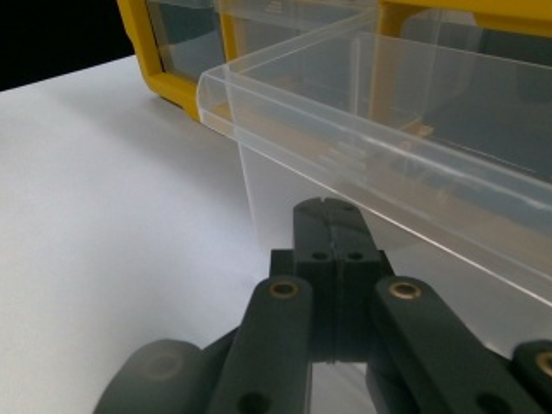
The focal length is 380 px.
How far away does the spot at pixel (50, 206) sit from the point where this was shot? Measure in millimetres.
Answer: 243 millimetres
how far away is the spot at pixel (232, 142) from the camera in this shot
Measure in millimetres.
Answer: 293 millimetres
Where along the depth axis is the spot at pixel (283, 294), counting from the camera? Measure in millimetres.
Answer: 75 millimetres
So how far away from us is the spot at pixel (459, 361) in this picture? Measure in millimetres.
Answer: 53 millimetres
